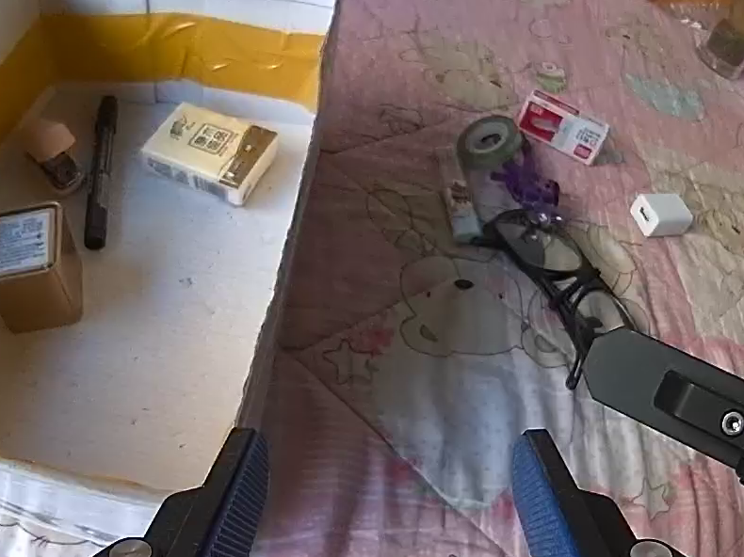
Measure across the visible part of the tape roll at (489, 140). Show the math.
True size: about 4.8 cm
Edge pixels: (459, 158), (518, 129)
Size in the image = sqrt((518 - 459)^2 + (158 - 129)^2) = 66 px
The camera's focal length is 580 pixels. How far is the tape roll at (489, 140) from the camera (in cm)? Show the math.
Distance = focal length * true size / size in the image = 580 * 4.8 / 66 = 42.2 cm
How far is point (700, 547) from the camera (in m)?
0.279
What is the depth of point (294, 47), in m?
0.351
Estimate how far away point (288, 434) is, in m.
0.278
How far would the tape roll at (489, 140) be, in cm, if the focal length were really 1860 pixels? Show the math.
Distance = focal length * true size / size in the image = 1860 * 4.8 / 66 = 135.3 cm
